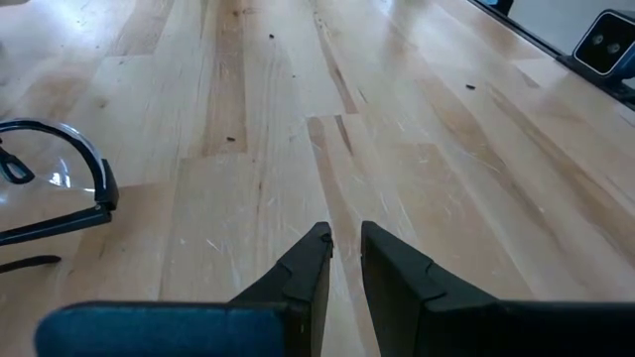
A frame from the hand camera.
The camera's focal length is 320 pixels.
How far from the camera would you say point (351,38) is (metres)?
0.353 metres

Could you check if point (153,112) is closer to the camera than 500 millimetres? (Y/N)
Y

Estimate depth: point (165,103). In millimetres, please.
254 millimetres

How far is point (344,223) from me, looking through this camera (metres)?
0.179 metres

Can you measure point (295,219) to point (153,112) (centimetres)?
15.2 centimetres

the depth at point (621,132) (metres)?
0.247 metres

